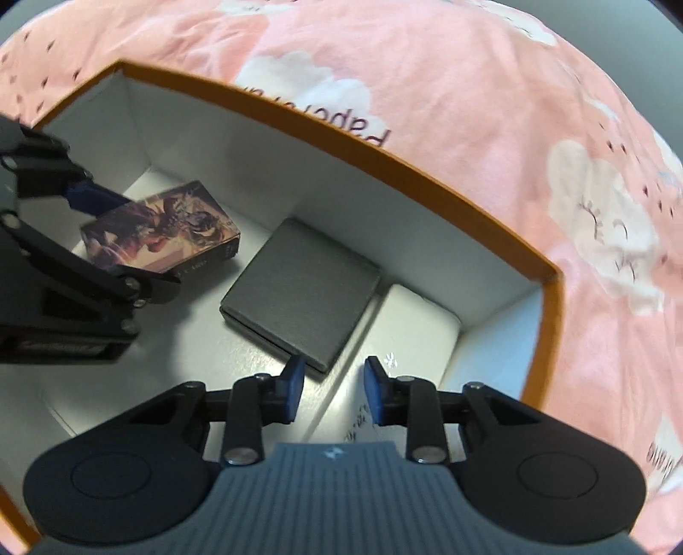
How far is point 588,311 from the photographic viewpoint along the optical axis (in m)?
0.175

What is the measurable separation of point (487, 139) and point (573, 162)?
130 mm

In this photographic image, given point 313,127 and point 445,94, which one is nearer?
point 313,127

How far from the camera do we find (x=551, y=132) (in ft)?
0.748

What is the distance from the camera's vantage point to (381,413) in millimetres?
97

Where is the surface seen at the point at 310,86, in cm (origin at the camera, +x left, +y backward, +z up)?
(2.1, -23.0, 16.8)

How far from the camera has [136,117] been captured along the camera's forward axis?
0.183 metres

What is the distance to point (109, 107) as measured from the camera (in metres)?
0.157

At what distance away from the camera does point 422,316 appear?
0.631 feet

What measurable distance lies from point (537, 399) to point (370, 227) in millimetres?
118

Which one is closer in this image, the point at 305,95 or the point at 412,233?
the point at 412,233

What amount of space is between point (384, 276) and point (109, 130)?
0.228 meters

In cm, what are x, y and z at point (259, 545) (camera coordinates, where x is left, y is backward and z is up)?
(1.1, -3.3, -3.6)

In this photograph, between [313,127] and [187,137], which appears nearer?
[313,127]

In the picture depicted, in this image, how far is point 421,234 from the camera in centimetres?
15.3

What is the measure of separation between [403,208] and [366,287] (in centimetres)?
6.1

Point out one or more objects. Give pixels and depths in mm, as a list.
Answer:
- dark grey square case (303, 290): 185 mm
- white flat box (416, 325): 190 mm

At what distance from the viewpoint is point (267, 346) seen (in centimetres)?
18.2
